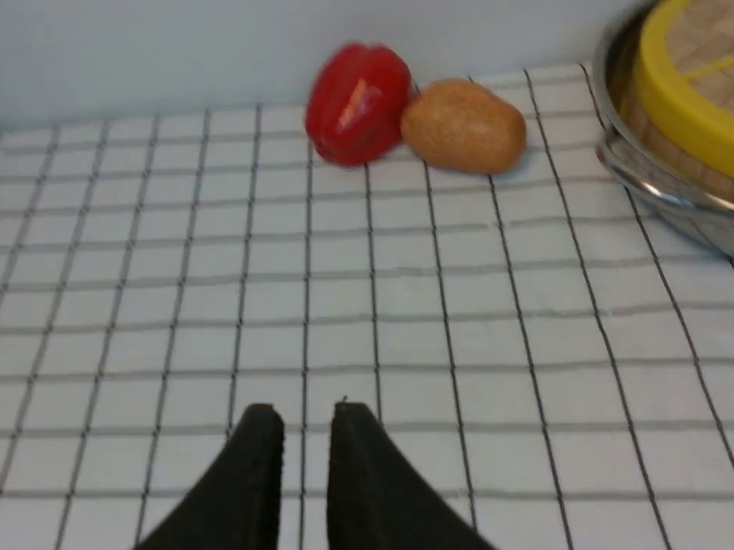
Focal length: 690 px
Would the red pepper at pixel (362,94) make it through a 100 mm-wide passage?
yes
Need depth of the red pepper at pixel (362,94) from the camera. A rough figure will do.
52 cm
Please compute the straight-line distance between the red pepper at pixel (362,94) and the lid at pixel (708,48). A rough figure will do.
22 cm
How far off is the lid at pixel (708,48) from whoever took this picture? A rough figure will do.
43 cm
